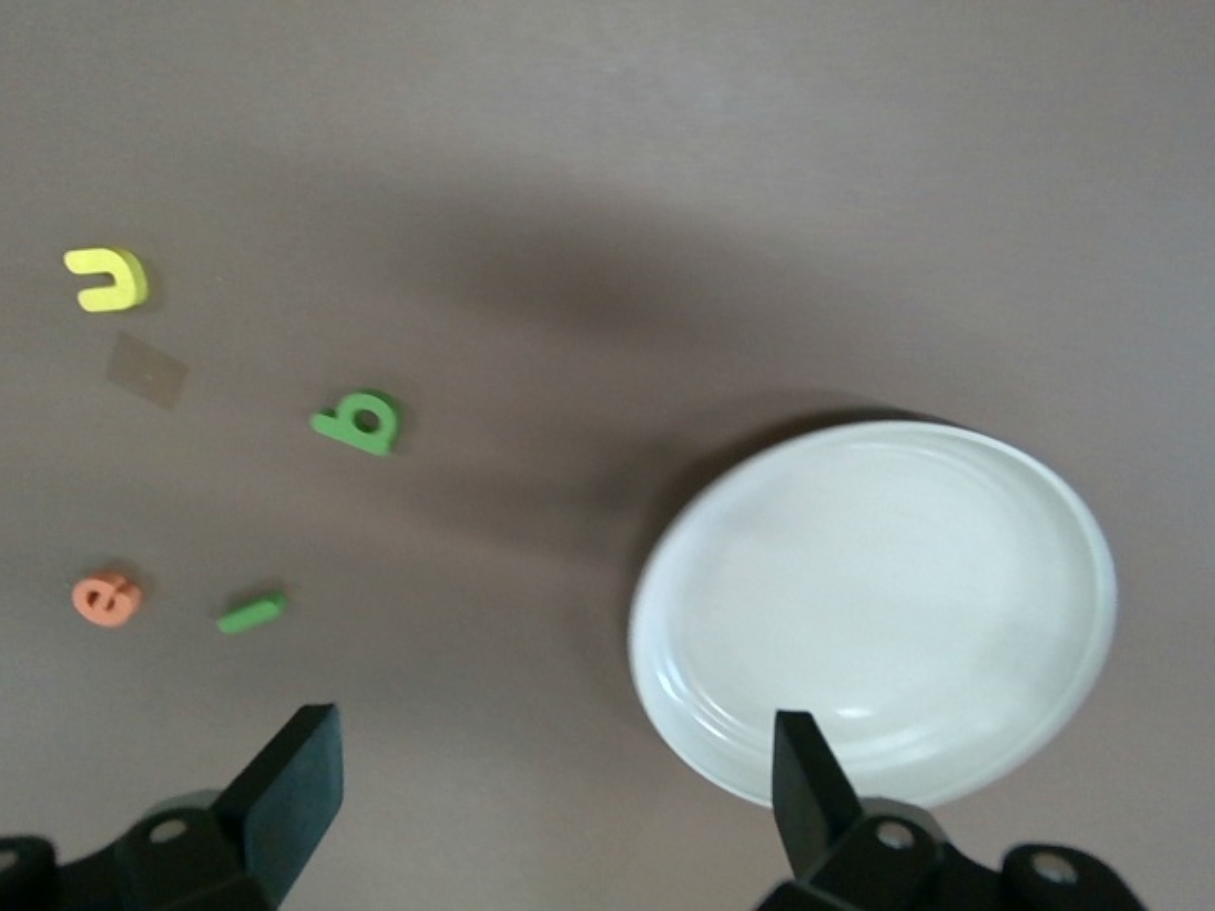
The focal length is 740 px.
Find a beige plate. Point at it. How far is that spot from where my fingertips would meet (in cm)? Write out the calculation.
Where the fingertips would meet: at (563, 725), depth ~ 16.4 cm
Beige plate: at (874, 608), depth ~ 32.7 cm
Forward = object depth - fingertip depth = 32.7 - 16.4 = 16.3 cm
Right of the fingertips ~ 12.8 cm
Down from the fingertips ~ 0.7 cm
Distance = sqrt(forward**2 + right**2 + down**2) = sqrt(16.3**2 + 12.8**2 + 0.7**2) = 20.7 cm
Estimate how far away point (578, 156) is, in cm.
26.6
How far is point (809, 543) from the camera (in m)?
0.32
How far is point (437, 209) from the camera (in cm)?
27.4
